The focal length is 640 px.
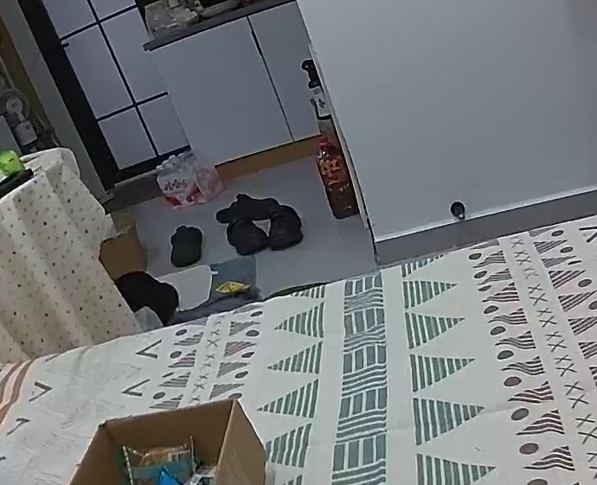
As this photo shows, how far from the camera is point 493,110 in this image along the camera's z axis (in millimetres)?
1729

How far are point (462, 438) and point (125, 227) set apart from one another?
2071 mm

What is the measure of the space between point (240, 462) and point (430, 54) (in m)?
1.402

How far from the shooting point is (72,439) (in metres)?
0.783

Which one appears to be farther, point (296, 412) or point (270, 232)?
point (270, 232)

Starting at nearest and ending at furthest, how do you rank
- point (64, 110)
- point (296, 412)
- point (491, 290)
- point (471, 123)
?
1. point (296, 412)
2. point (491, 290)
3. point (471, 123)
4. point (64, 110)

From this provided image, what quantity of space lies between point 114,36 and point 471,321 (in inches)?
123.13

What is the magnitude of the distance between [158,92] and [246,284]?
6.016ft

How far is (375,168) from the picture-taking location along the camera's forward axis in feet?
6.035

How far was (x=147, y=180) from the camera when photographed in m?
3.529

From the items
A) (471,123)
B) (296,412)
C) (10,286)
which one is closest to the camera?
(296,412)

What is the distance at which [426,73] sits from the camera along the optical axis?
1.704 meters

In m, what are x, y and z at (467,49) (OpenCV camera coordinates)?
(0.463, -0.531, 1.663)

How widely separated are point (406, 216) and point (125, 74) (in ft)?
7.150

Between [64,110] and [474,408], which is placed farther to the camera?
[64,110]

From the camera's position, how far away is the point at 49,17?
330.9 centimetres

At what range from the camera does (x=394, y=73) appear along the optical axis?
5.612 feet

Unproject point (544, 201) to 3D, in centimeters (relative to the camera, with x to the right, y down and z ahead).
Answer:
(73.2, -14.2, 182.7)

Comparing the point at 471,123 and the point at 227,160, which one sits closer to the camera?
the point at 471,123

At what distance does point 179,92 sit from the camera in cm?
299.2

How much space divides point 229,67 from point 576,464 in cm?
267.5

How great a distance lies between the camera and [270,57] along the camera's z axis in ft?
9.486

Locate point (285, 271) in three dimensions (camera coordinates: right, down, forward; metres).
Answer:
(-0.040, 0.094, 2.078)
